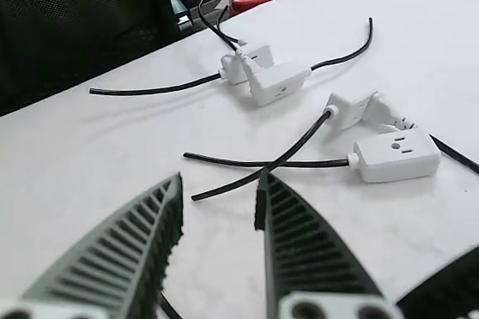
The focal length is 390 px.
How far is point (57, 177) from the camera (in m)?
0.345
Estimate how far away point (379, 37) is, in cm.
39.9
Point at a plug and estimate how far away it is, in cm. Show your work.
Position in the image: (402, 155)
Opposite edges: (390, 133), (397, 179)
Span in pixels = √((397 - 390)² + (179 - 133)²) = 47 px
Actual span ≈ 3.1 cm
Distance from the camera = focal length × actual span / span in pixels = 390 × 3.1 / 47 = 25.7 cm
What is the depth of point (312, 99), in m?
0.347
